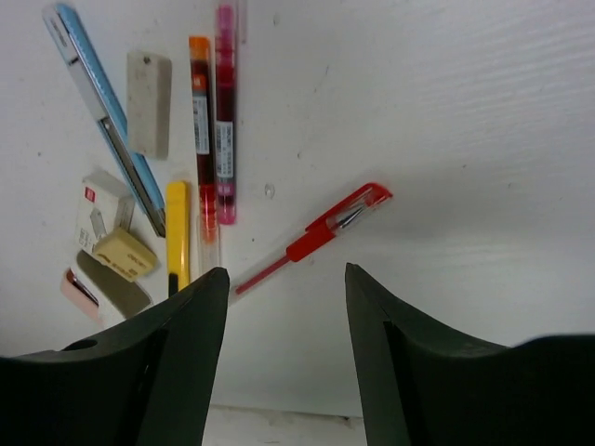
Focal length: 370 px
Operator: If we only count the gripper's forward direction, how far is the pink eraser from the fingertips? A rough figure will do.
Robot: 52 mm
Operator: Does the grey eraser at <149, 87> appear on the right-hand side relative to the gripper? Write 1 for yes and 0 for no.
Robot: 0
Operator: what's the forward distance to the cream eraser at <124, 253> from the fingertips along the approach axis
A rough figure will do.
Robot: 56 mm
